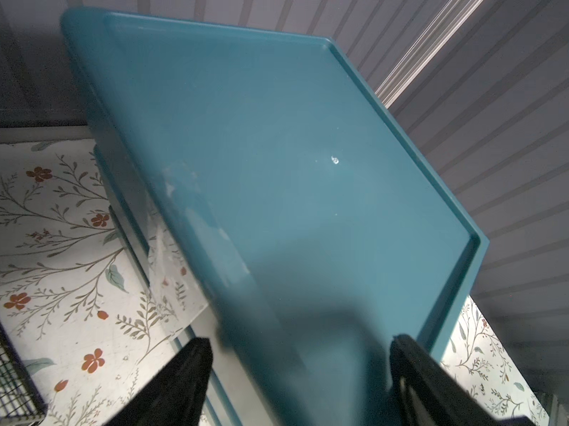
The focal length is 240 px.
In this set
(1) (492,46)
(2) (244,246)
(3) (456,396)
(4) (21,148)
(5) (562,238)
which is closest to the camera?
(3) (456,396)

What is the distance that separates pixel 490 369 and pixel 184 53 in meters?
0.617

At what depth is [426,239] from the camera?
142mm

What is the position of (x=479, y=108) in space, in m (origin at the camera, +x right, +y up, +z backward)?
(0.399, 0.201, -0.466)

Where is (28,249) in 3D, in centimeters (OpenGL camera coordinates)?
(-24.2, -3.2, -23.9)

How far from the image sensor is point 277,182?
111mm

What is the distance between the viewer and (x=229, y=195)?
0.098m

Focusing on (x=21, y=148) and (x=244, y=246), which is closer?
(x=244, y=246)

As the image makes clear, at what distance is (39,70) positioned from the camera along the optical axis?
266mm

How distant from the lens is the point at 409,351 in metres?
0.080

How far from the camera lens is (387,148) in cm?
16.9

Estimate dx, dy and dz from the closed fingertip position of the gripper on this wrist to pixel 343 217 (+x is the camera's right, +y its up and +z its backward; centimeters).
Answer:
(2.5, 4.8, -2.4)

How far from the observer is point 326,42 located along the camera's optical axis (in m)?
0.198

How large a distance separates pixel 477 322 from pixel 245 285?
0.575 meters

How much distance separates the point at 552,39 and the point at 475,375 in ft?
1.787

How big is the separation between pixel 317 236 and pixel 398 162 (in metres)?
0.100

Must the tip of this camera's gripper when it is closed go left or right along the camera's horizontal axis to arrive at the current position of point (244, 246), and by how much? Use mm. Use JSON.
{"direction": "left", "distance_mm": 20}

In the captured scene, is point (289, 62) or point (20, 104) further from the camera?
point (20, 104)

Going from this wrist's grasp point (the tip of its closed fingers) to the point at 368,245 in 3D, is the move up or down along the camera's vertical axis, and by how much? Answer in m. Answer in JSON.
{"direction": "up", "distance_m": 0.035}

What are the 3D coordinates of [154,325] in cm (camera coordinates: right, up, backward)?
(-13.2, -10.8, -25.1)

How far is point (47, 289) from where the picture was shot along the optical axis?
23.2 centimetres

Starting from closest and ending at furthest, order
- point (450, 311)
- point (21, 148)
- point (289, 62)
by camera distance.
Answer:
point (450, 311)
point (289, 62)
point (21, 148)

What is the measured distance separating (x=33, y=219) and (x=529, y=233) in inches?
29.74

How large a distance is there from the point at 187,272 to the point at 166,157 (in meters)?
0.038

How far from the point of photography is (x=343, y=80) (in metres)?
0.184

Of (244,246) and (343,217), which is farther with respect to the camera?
(343,217)

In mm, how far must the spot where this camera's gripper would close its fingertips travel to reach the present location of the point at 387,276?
53
